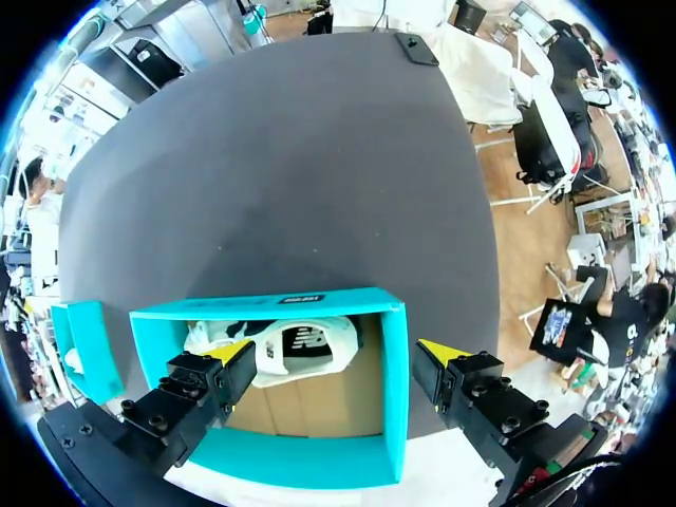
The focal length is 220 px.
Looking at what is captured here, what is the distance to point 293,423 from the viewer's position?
1.093 feet

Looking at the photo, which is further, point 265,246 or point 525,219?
point 525,219

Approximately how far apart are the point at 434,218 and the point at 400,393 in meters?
0.271

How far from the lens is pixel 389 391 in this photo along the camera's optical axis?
0.283m

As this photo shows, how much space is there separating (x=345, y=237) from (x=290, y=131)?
0.725 feet

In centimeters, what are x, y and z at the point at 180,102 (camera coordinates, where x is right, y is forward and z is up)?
(-41.3, 37.2, 41.3)

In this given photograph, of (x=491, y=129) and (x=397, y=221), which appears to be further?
(x=491, y=129)

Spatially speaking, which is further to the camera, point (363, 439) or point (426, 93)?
point (426, 93)

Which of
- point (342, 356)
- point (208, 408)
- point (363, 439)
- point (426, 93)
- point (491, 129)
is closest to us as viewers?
point (208, 408)

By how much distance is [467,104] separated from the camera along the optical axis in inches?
28.96

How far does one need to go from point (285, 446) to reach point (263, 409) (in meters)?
0.087

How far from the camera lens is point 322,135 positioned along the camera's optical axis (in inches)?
13.86

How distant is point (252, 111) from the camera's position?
14.16 inches

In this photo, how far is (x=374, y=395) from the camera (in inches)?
13.03

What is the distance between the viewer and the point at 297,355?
29.4 centimetres

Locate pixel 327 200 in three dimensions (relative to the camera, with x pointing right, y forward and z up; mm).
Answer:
(-13, 349, 94)

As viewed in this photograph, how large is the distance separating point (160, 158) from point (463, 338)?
74.8 cm

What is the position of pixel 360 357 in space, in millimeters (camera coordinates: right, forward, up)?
(40, 335, -159)

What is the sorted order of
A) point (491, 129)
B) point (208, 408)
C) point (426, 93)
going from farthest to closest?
point (491, 129) → point (426, 93) → point (208, 408)

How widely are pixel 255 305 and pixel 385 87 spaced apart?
0.464 metres

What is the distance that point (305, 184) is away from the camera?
1.150ft

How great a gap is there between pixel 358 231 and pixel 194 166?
355mm

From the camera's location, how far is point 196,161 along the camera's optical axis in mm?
362
